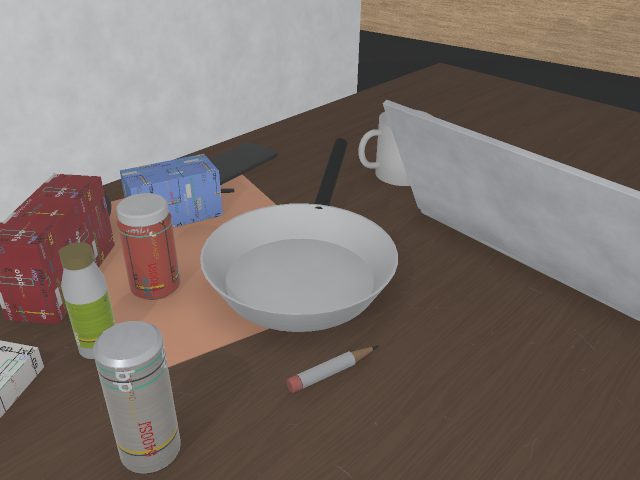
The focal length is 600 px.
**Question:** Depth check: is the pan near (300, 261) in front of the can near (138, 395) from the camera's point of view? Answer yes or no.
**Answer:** no

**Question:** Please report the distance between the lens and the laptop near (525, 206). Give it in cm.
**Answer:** 69.5

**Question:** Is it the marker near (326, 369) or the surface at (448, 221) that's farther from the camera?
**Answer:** surface at (448, 221)

